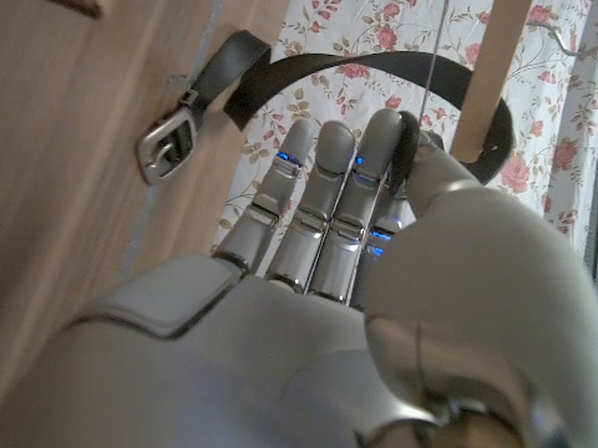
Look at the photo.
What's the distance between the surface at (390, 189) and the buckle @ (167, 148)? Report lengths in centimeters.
Somewhere around 22.9 cm.
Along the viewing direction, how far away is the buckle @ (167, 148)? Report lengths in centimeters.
Roughly 27.8 cm from the viewpoint.
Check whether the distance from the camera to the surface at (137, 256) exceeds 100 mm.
Yes
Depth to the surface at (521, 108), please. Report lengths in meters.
Depth: 0.623 m.
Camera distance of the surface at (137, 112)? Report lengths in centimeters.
The camera is 23.9 cm from the surface at (137, 112).
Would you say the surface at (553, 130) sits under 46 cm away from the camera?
No
